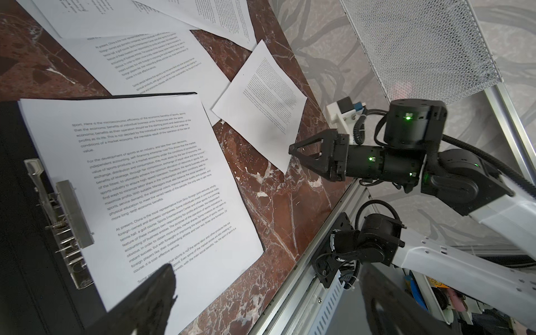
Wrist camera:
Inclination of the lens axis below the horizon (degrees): 46
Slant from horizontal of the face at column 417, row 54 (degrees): 86
